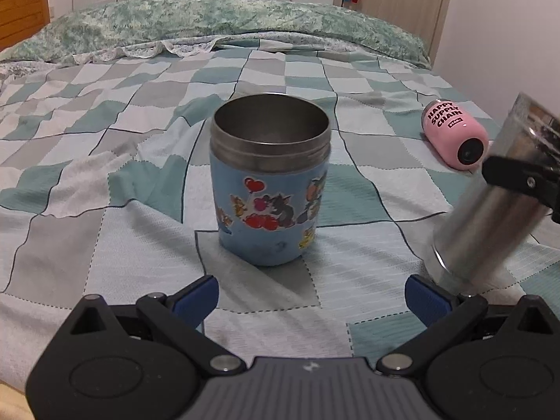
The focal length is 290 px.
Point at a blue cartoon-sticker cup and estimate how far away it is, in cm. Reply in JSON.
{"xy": [271, 187], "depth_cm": 17.0}
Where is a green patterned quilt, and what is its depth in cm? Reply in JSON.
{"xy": [220, 25], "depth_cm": 77.0}
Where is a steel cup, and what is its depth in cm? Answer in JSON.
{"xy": [506, 199], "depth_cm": 14.6}
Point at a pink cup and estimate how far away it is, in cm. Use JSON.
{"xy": [455, 134], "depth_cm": 37.7}
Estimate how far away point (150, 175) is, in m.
0.28
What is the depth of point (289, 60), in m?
0.73
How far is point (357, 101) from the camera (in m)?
0.52
